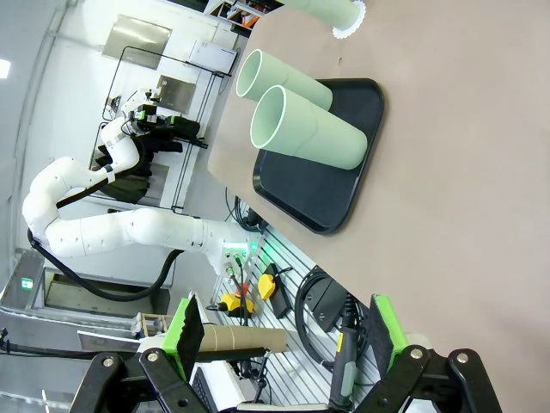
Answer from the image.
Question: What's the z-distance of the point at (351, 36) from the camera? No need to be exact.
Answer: roughly 0.5 m

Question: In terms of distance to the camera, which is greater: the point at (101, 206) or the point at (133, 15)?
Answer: the point at (101, 206)

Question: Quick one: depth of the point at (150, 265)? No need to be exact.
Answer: roughly 3.7 m

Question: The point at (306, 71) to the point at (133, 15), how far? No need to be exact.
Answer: roughly 2.9 m

